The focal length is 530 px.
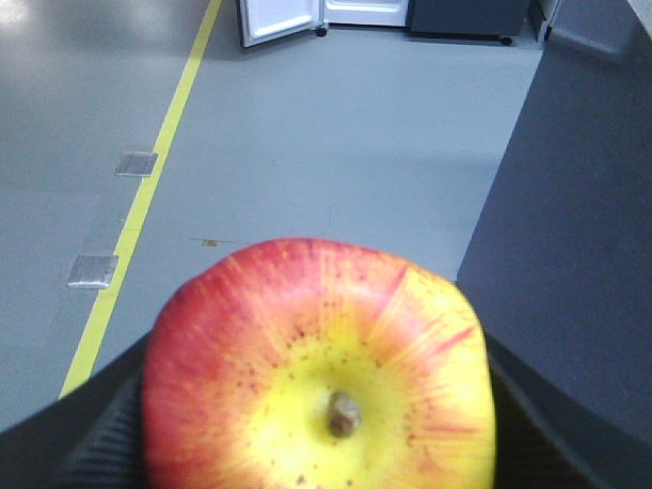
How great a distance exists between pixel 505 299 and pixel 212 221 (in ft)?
2.984

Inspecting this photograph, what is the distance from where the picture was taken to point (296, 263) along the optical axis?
93mm

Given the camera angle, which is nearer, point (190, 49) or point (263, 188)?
point (263, 188)

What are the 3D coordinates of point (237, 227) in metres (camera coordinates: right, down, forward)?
(-0.271, -0.051, 1.608)

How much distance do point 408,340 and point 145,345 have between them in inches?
1.85

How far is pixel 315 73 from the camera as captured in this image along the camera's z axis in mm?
2125

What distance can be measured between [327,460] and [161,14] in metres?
2.660

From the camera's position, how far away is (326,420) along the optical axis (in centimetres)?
8.8

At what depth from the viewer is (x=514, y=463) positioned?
0.085m

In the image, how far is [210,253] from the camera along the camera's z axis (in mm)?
1542

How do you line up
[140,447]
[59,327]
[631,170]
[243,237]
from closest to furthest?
[140,447]
[631,170]
[59,327]
[243,237]

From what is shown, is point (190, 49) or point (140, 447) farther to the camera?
point (190, 49)

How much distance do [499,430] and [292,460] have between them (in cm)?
3.5

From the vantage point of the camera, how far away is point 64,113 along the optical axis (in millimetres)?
1941

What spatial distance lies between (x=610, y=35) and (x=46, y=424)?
2.665 ft

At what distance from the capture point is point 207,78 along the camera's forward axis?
82.12 inches

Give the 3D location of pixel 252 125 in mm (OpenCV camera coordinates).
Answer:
(-269, -435, 1914)

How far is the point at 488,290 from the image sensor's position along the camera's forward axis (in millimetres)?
1209

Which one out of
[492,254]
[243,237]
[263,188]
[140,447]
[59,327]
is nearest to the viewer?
[140,447]

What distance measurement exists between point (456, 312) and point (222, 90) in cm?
208.6

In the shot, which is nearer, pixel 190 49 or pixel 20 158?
pixel 20 158

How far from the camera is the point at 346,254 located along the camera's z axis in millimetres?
96

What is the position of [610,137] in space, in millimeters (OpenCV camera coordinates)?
(376, -142, 700)
